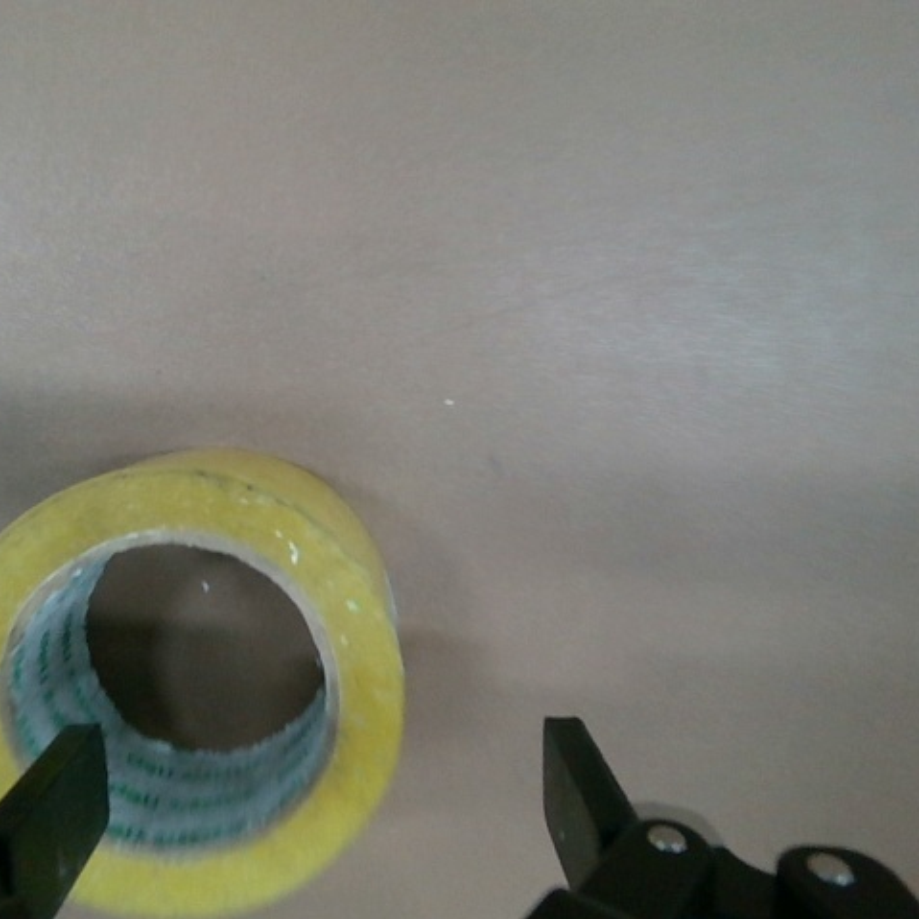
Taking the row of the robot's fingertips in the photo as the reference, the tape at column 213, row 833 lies below it.
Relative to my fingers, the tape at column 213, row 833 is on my left.
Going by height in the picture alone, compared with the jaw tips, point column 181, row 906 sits lower.
